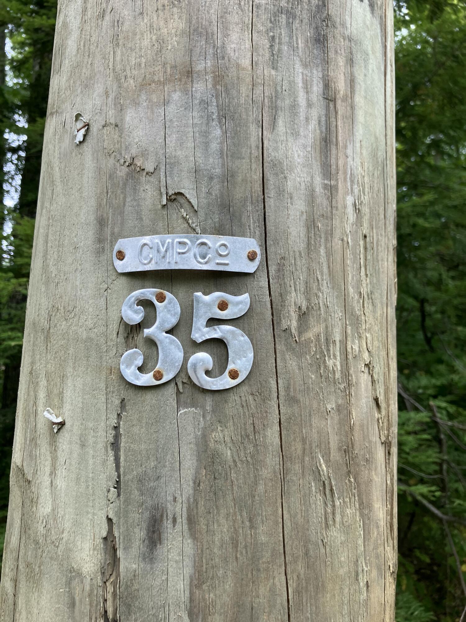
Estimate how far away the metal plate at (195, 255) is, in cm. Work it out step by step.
Edge pixels: (112, 253), (260, 253)
Physical span ~ 7.8 cm
Apparent span = 260 - 112 = 148 px
Focal length ~ 500 px
Distance from the camera = focal length * physical span / apparent span = 500 * 7.8 / 148 = 26.4 cm
